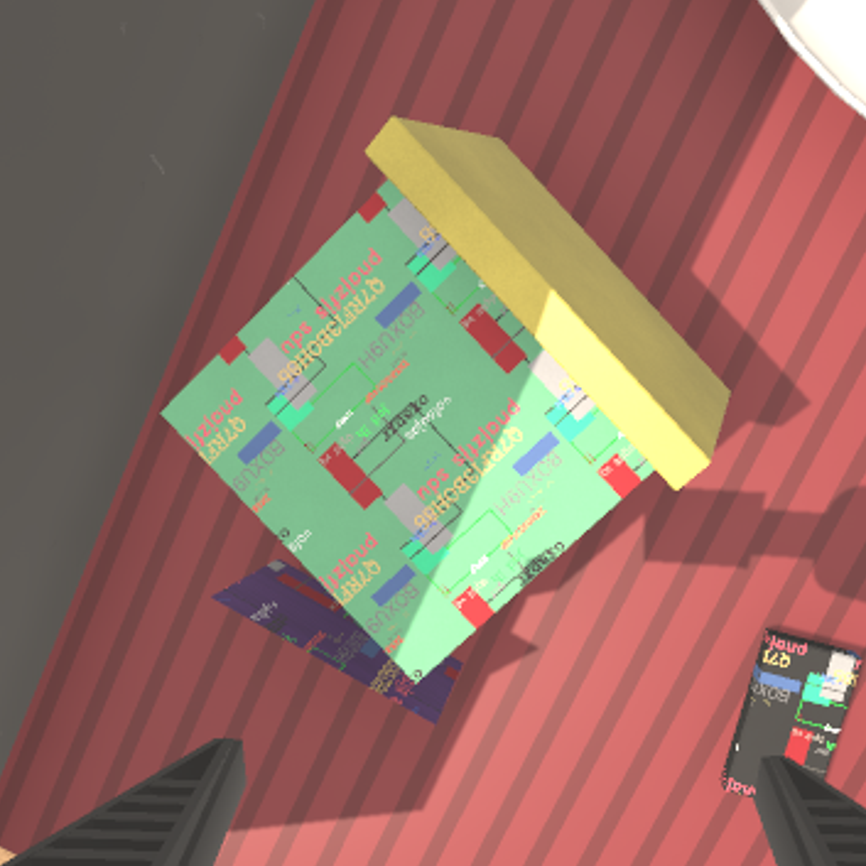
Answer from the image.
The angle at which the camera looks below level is 80 deg.
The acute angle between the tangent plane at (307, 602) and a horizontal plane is 90 deg.
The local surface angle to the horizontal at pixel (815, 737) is 0 deg.
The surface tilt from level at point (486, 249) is 16 deg.
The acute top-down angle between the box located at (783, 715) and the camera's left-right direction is 76 deg.
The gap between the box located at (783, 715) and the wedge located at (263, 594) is 0.095 m.
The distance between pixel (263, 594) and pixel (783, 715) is 0.171 m.
